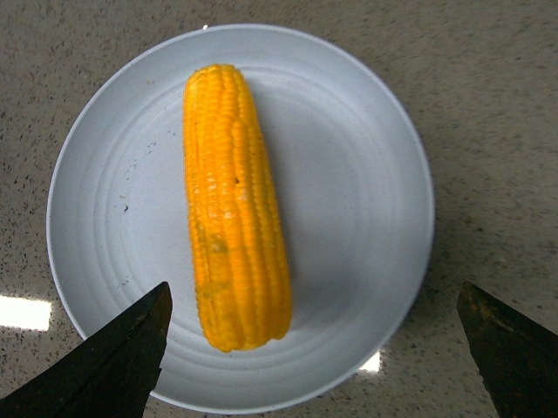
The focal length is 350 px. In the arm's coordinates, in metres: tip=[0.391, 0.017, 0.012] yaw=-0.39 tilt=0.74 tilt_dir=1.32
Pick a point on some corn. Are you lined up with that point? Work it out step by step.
Corn: at (239, 259)
Spot straight below the gripper: (313, 287)
Offset right in the picture ≈ -0.035 m
Offset up in the picture ≈ 0.014 m
Picture right, in the arm's axes = (cos(yaw), sin(yaw)) = (cos(-0.39), sin(-0.39)) = (0.925, -0.380)
Picture up, in the arm's axes = (-sin(yaw), cos(yaw)) = (0.380, 0.925)
Move = offset right * picture right + offset up * picture up = -0.035 * (0.925, -0.380) + 0.014 * (0.380, 0.925) = (-0.027, 0.026) m
Goal = tip + move = (0.391, 0.017) + (-0.027, 0.026) = (0.364, 0.043) m
Length of the move = sqrt((-0.027)^2 + 0.026^2) = 0.037 m
Lined up (within 0.02 m)? 0.037 >= 0.02, so no
